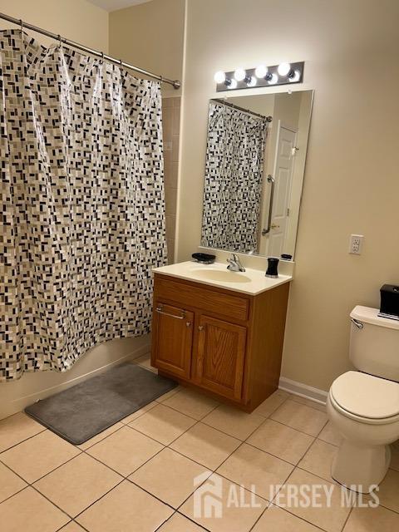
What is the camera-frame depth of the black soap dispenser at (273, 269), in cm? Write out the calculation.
Edge pixels: (273, 257), (271, 277)
Actual span across the line of sight ~ 13.0 cm
Span in the image = sqrt((273 - 271)**2 + (277 - 257)**2) = 20 px
Focal length ~ 370 px
Depth = focal length * actual span / span in the image = 370 * 13.0 / 20 = 240.5 cm
